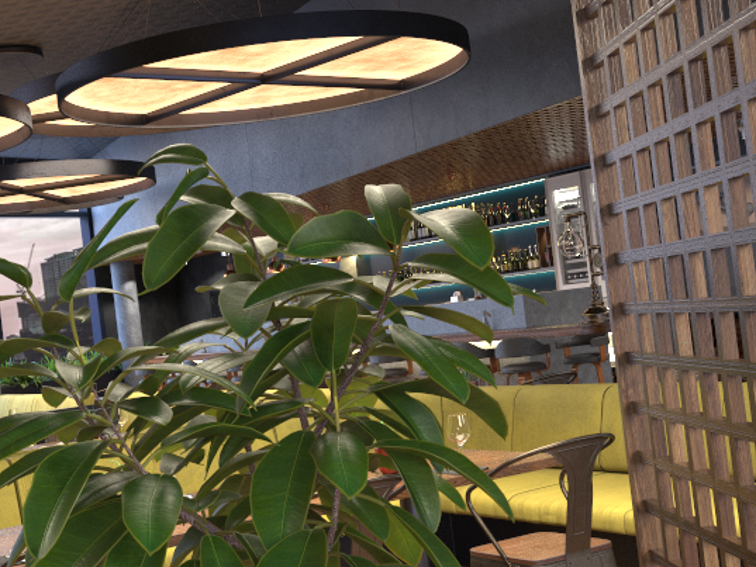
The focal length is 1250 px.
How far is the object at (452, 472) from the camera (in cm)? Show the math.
Edges: (433, 468), (484, 472)
Real size ≈ 20.3 cm
Size in pixels = √((484 − 433)² + (472 − 468)²) = 51 px
Depth = focal length × real size / size in pixels = 1250 × 20.3 / 51 = 497.5 cm
